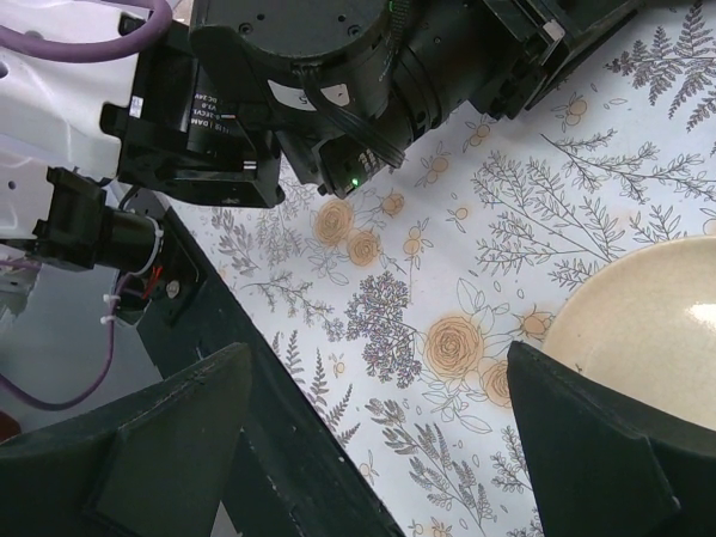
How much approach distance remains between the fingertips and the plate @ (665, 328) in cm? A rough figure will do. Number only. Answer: 5
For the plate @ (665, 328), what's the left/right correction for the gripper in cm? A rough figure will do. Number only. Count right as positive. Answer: +14
